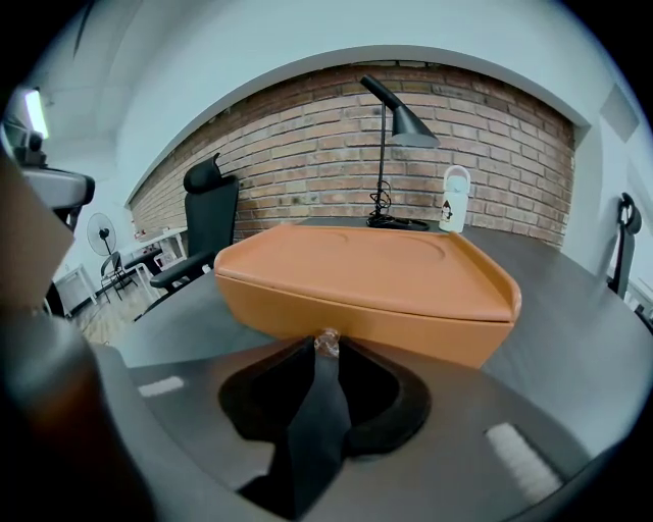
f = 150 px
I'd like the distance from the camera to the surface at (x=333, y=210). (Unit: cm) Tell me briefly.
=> From the lens, the surface at (x=333, y=210) is about 69.6cm away.
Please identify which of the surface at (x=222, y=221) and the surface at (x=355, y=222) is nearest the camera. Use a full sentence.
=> Of the surface at (x=222, y=221) and the surface at (x=355, y=222), the camera is closer to the surface at (x=355, y=222).
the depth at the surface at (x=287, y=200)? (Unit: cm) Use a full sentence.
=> The distance between the lens and the surface at (x=287, y=200) is 74.4cm.
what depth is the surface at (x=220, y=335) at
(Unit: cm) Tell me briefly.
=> The scene depth at the surface at (x=220, y=335) is 14.4cm.
